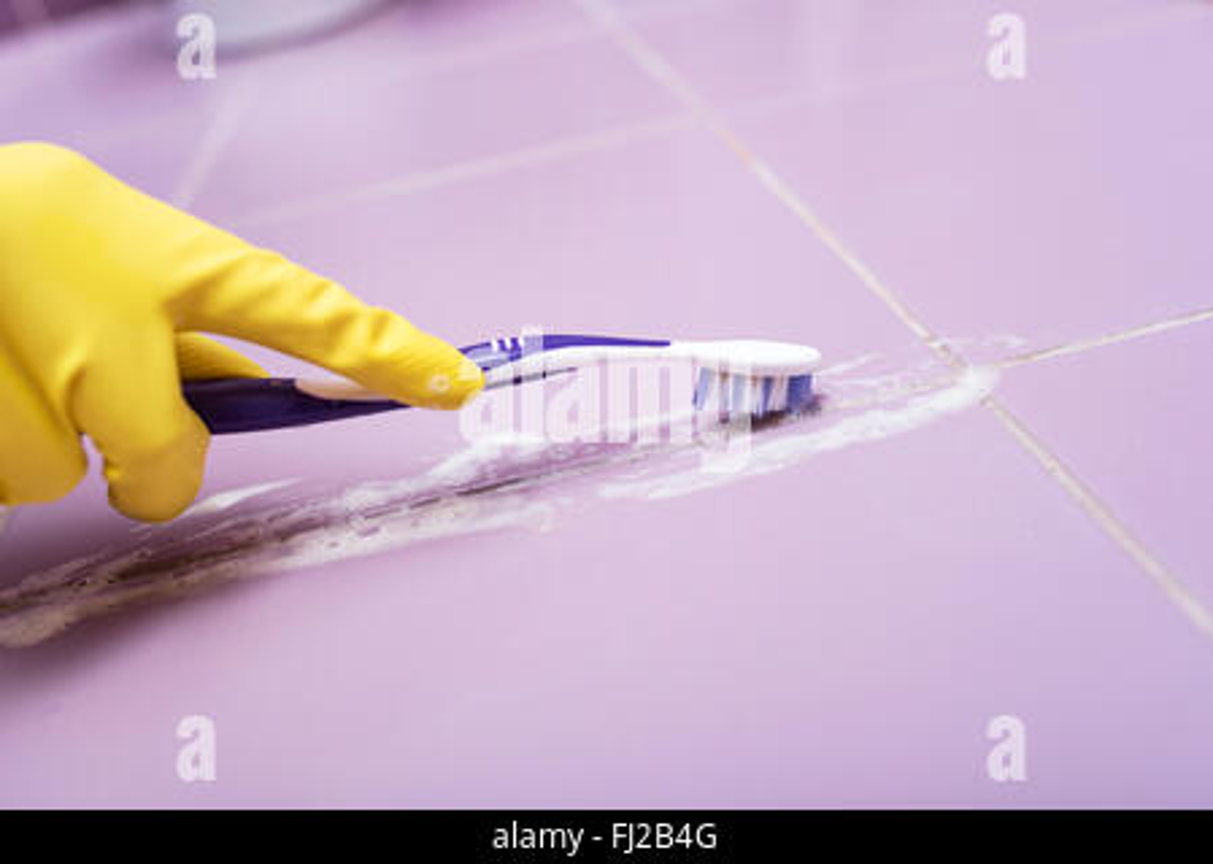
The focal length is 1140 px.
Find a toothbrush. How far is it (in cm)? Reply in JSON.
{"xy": [525, 363], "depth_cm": 26.1}
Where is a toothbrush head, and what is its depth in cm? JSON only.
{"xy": [752, 379], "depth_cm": 28.0}
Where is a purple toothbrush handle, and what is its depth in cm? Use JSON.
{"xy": [306, 411], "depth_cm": 25.6}
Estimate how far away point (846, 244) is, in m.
0.34
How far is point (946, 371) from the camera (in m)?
0.29
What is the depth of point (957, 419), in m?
0.27
